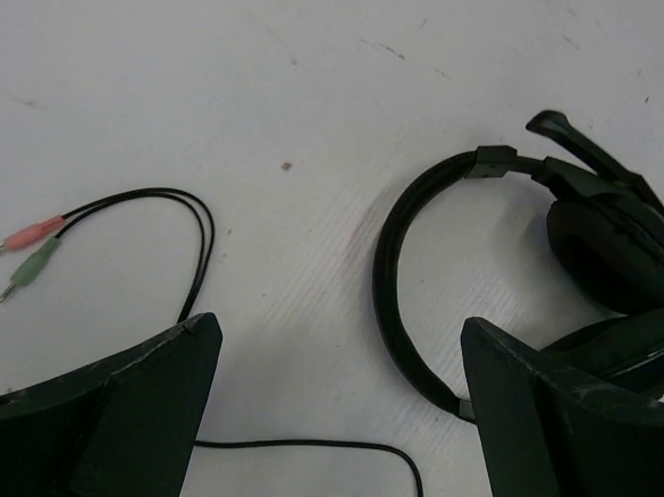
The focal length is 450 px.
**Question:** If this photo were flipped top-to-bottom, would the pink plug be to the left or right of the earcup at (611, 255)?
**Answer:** Left

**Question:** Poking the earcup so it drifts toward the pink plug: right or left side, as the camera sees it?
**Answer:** Right

